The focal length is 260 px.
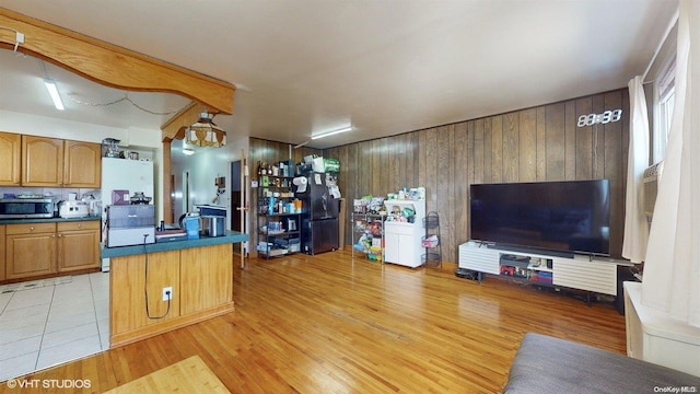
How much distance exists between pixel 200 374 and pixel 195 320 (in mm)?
1139

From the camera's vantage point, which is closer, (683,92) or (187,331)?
(683,92)

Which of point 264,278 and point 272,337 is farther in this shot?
point 264,278

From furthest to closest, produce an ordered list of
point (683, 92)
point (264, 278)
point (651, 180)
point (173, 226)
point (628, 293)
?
point (264, 278)
point (173, 226)
point (651, 180)
point (628, 293)
point (683, 92)

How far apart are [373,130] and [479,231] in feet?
8.54

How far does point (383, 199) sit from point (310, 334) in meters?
3.51

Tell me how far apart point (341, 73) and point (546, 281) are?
140 inches

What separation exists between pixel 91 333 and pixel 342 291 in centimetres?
257

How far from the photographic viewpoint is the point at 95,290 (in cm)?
351

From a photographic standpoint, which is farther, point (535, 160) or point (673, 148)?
point (535, 160)

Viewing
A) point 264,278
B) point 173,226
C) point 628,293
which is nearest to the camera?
point 628,293

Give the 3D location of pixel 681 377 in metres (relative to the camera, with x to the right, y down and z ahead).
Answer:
(1.44, 0.78, 1.12)

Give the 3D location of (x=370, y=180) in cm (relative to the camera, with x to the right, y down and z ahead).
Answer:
(46, -39, 587)

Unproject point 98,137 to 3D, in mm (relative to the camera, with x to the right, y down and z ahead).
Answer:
(-4405, -1046, 4512)

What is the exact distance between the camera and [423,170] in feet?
16.2

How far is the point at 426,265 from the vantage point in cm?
478

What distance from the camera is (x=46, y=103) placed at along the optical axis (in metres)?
3.51

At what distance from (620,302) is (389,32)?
367 centimetres

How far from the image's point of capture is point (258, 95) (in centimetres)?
326

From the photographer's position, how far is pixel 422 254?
4758 millimetres

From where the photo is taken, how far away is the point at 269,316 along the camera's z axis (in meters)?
2.77

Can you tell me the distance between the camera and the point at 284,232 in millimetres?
5672

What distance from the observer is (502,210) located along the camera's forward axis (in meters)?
3.78
